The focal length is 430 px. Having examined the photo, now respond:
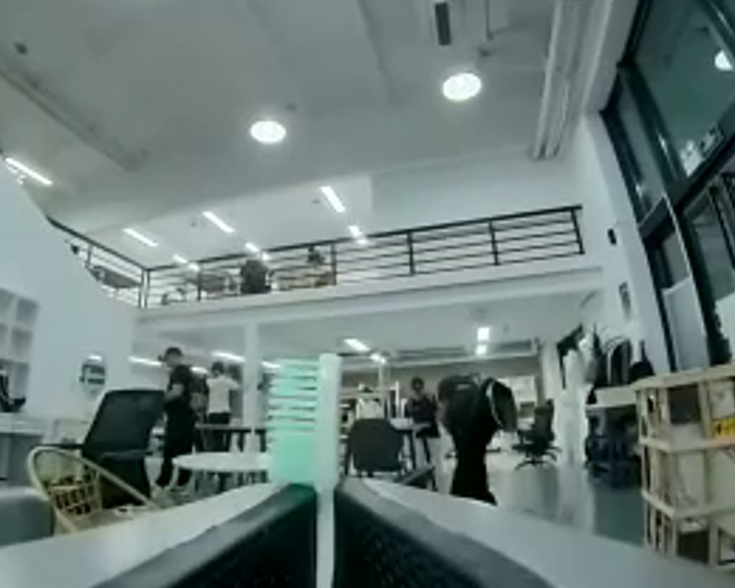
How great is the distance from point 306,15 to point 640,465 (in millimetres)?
6038

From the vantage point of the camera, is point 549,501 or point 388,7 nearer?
point 549,501

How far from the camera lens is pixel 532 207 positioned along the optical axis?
5977 mm

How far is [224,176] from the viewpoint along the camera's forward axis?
676.3cm

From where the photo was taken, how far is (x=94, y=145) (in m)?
6.15

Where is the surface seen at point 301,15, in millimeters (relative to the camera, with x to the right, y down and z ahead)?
(-776, -3412, 4568)

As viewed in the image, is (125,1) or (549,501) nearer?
(549,501)

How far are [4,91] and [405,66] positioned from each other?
19.898 feet

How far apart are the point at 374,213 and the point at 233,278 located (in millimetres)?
2538

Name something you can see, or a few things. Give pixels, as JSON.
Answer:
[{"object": "pale green toothbrush", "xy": [303, 416]}]

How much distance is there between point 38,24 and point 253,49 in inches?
114.92

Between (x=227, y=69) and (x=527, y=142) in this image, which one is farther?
(x=527, y=142)

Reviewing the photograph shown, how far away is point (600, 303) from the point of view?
5410mm

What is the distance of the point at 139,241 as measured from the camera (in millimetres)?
7435

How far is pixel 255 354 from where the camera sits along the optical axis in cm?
621.1

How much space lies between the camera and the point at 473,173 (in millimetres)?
6366

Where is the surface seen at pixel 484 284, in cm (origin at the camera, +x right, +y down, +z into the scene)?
(158.4, -12.5, 567.6)

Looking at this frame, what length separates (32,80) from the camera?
4.81 m
